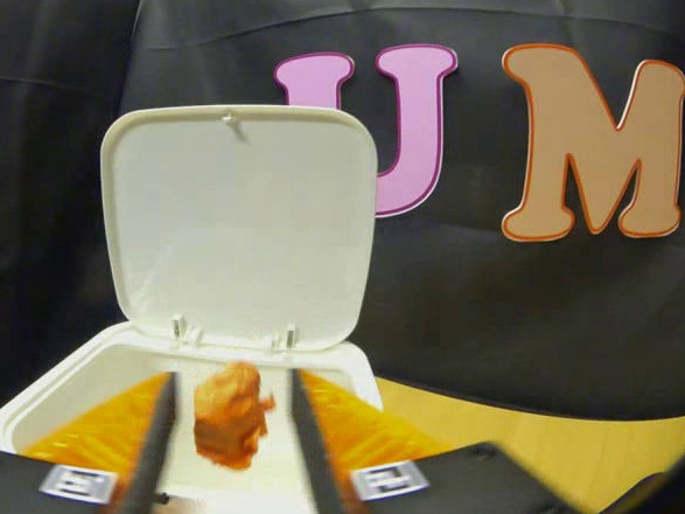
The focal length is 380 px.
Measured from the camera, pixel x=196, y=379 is 30.3 centimeters away.
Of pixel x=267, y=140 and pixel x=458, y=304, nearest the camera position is pixel x=267, y=140.
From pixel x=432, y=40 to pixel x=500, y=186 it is 27.5 centimeters.
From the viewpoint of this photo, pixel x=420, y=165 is 59.0 centimeters away.
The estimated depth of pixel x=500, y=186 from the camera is 55.4 centimeters.
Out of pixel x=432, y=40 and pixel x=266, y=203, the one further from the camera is pixel x=432, y=40.
